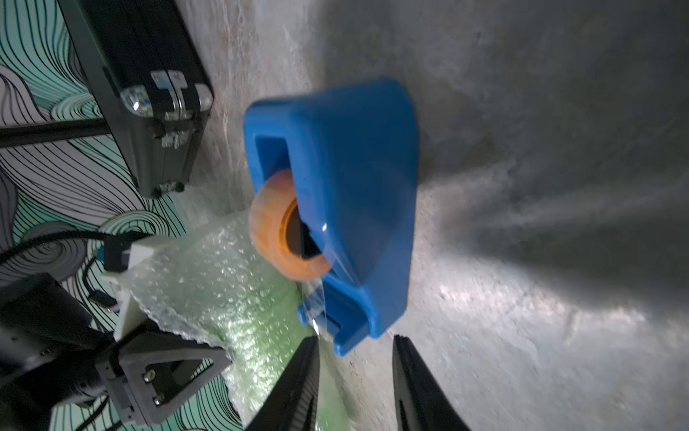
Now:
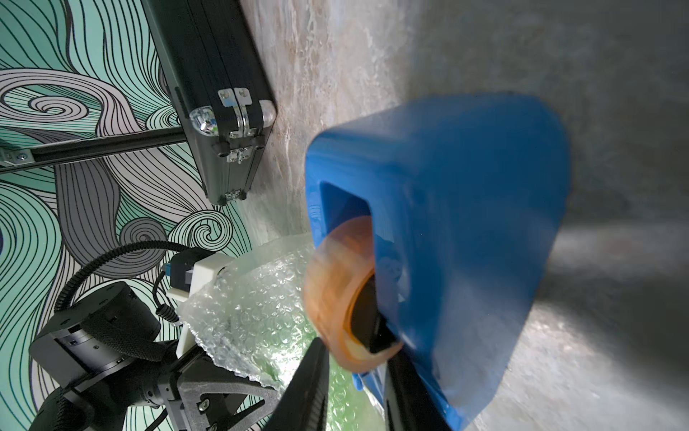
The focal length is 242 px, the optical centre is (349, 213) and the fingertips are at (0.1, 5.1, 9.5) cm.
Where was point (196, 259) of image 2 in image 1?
[132, 238]
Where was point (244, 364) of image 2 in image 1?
[191, 328]
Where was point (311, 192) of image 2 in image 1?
[249, 149]
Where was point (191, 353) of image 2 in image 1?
[131, 334]
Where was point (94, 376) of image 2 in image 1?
[11, 372]
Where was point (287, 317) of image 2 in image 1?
[232, 278]
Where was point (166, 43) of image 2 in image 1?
[92, 21]
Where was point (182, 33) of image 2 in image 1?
[109, 13]
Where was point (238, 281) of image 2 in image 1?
[181, 258]
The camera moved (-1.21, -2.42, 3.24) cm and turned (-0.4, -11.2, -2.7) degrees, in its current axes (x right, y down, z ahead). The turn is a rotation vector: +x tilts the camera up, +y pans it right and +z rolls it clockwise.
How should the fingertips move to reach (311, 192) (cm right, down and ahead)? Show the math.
Match in image 1: (249, 149)
Lens distortion: small, but non-square pixels can throw off triangulation
Depth ≈ 8.2 cm
Right of the camera = (x - centre x) × depth / focal length = (311 - 349) × 8.2 / 242 = -1.3 cm
Down from the camera = (y - centre y) × depth / focal length = (192 - 213) × 8.2 / 242 = -0.7 cm
Offset = (right, down, depth) - fingertips = (-1.3, -0.7, 8.2) - (0.1, 5.1, 9.5) = (-1.4, -5.8, -1.3) cm
Between the fingers? no
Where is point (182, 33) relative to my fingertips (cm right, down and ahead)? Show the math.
Match in image 1: (109, 13)
Lens distortion: small, but non-square pixels can throw off triangulation
Depth ≈ 17.5 cm
Right of the camera ≈ -12.2 cm
Down from the camera ≈ -12.1 cm
Offset = (right, down, depth) - fingertips = (-12.2, -12.1, 17.5) - (0.1, 5.1, 9.5) = (-12.3, -17.2, 8.0) cm
Between the fingers? no
